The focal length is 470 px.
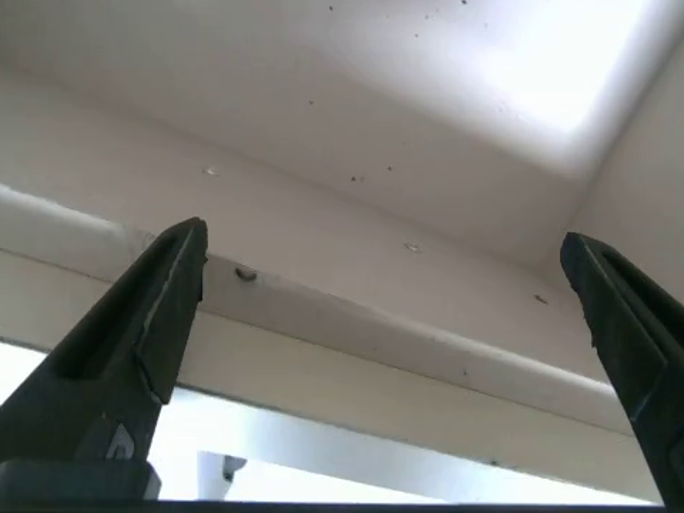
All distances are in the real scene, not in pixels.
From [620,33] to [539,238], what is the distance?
0.13 metres

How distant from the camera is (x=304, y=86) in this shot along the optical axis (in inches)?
10.11

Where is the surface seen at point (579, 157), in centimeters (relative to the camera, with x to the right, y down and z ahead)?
(14.7, -6.1, 28.3)

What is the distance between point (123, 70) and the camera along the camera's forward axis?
0.25 metres

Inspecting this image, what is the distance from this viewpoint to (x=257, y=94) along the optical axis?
25.6 cm

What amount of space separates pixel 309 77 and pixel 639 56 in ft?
0.62

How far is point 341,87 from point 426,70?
49mm

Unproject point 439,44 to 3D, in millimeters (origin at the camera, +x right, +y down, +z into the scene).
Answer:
(54, -117, 254)

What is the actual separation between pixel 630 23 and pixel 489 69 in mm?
83

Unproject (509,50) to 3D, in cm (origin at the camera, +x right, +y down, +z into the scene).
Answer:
(9.4, -11.6, 25.8)

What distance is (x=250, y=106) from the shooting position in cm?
25.8

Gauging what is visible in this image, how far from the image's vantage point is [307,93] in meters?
0.26

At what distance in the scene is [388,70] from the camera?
0.26 m

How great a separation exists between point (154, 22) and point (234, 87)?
4.9cm

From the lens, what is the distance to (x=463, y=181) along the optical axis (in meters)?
0.28

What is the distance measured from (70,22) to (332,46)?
0.437 feet

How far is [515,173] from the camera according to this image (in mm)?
285

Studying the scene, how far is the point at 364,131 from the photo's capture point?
26.9cm
